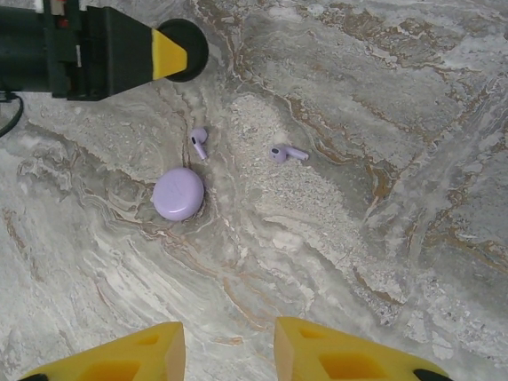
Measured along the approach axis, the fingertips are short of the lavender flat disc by 21 centimetres.
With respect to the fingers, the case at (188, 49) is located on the left.
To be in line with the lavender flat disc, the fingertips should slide 4 centimetres left.
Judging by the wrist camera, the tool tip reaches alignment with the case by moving up.
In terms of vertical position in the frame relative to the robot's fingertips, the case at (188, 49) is further up.
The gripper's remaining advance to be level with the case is 22 centimetres.
